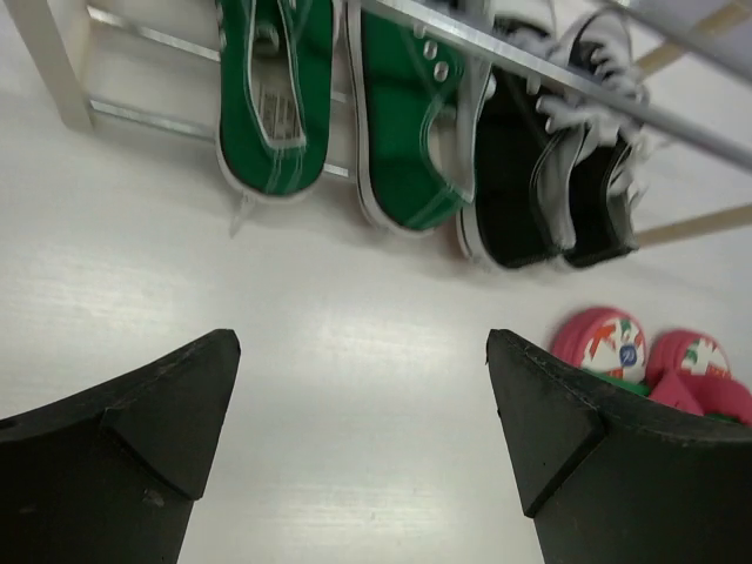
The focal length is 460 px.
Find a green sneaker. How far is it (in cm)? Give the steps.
Location: (275, 41)
Opposite edges: (221, 100), (329, 100)
Span in pixels = 329 - 221 = 108 px
Real span ~ 6.2 cm
Distance = focal length * real span / span in pixels = 460 * 6.2 / 108 = 26.4 cm
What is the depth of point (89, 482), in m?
0.074
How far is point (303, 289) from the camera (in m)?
0.334
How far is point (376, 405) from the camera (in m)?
0.347
